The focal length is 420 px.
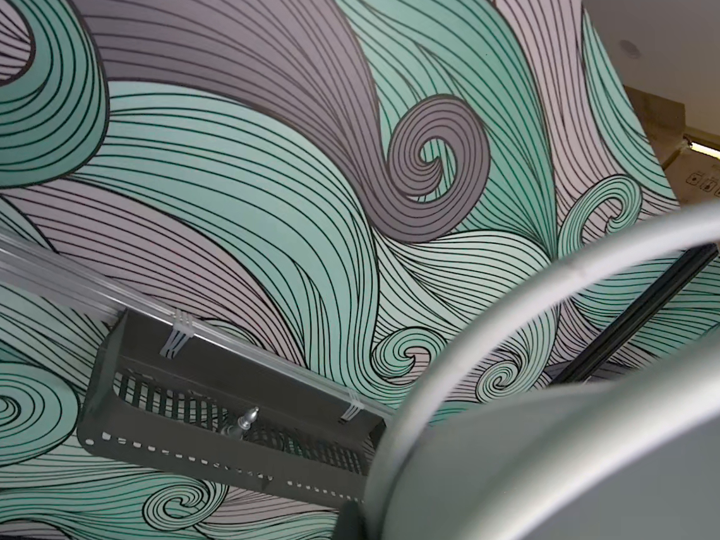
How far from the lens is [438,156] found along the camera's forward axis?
20.39 inches

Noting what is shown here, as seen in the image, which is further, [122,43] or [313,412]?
[313,412]

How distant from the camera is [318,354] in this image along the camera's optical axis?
0.615 metres

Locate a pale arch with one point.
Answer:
[579,266]

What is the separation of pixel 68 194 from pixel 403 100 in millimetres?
351

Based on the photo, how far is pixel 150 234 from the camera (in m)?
0.460

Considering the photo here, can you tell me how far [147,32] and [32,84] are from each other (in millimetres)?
104

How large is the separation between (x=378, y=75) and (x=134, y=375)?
40.4cm

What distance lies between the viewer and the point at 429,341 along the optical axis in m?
0.673

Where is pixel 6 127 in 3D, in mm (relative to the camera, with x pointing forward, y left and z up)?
(377, 306, 115)

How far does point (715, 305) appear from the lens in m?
0.712

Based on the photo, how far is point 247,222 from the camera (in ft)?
1.595

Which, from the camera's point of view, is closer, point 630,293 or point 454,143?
point 454,143

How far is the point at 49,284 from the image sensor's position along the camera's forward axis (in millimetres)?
418

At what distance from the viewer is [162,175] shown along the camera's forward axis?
43.5 centimetres

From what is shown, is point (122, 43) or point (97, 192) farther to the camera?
point (97, 192)

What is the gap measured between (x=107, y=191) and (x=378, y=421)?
1.562 feet

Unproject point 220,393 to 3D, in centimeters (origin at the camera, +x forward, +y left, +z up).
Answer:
(53.8, 17.6, -14.7)
